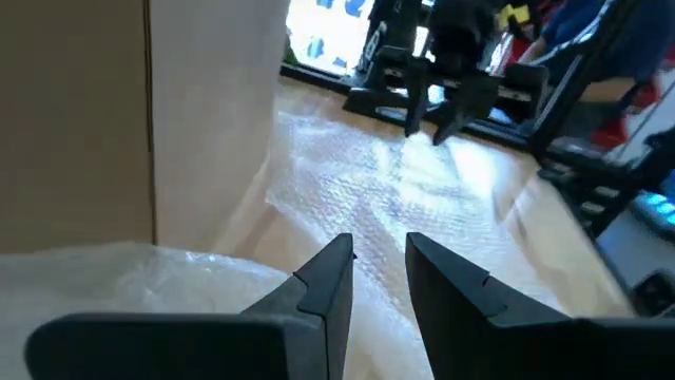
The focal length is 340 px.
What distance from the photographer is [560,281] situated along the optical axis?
0.373m

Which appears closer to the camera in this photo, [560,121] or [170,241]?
[170,241]

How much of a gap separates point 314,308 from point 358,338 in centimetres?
21.5

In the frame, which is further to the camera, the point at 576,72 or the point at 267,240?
the point at 576,72

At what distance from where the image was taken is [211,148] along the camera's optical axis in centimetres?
23.2

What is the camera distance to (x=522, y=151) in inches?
28.18

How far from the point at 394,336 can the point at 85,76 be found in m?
0.253

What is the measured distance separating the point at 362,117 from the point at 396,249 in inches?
14.71

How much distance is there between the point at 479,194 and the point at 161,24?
0.470m

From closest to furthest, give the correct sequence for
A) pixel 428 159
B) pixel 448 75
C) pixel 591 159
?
pixel 448 75 → pixel 428 159 → pixel 591 159

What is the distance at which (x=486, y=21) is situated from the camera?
334 millimetres

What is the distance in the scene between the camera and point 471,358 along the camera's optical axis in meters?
0.057

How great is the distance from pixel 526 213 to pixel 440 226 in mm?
165

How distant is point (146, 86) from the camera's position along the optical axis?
142mm

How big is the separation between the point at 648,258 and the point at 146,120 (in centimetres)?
60.2

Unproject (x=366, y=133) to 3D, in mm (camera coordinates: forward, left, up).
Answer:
(612, -47, 108)

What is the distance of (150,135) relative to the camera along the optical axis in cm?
15.4

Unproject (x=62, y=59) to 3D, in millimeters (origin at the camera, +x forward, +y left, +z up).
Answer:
(125, 103, 50)

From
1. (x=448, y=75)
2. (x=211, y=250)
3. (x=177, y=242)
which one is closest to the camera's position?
(x=177, y=242)

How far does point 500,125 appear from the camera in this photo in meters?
0.750

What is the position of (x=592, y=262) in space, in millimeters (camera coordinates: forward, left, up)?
(419, -312, -85)

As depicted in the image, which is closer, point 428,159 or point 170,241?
point 170,241

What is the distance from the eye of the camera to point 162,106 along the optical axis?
157mm
